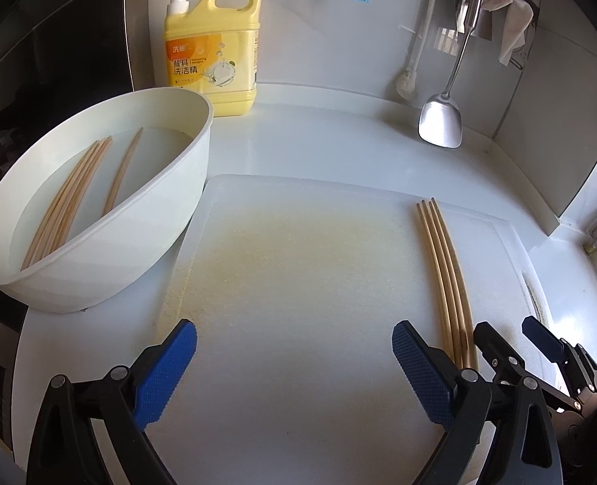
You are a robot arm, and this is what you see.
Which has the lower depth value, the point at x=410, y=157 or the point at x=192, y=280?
The point at x=192, y=280.
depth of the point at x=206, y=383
12 centimetres.
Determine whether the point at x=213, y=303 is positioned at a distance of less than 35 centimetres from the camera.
Yes.
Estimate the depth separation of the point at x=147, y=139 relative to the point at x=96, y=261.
14 centimetres.
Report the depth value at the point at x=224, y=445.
10 centimetres.
